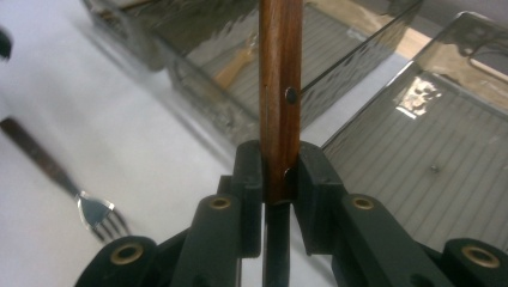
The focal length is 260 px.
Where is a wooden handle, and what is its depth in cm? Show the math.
Location: (280, 12)
Edge pixels: (260, 102), (298, 102)
Size in the image = 298 - 260 = 38 px
True size ≈ 1.2 cm
Distance from the camera = focal length · true size / size in the image = 260 · 1.2 / 38 = 8.2 cm
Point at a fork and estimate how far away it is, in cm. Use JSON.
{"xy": [103, 220], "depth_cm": 22.2}
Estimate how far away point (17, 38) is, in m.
0.342
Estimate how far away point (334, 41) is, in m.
0.347
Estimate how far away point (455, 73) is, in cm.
30.2
